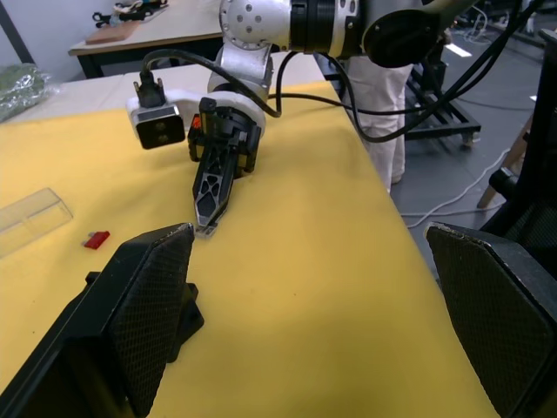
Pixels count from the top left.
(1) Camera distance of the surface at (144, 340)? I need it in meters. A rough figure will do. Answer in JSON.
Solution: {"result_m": 0.07}
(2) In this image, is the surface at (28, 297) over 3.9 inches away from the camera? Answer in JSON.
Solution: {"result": true}
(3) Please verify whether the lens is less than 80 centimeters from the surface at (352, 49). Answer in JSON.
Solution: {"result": true}
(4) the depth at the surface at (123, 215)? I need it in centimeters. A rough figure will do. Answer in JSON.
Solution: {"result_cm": 31}
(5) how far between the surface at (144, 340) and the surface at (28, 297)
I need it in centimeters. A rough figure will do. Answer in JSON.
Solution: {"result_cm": 24}
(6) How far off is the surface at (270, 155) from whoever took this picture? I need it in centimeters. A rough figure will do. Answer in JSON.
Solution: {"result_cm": 36}
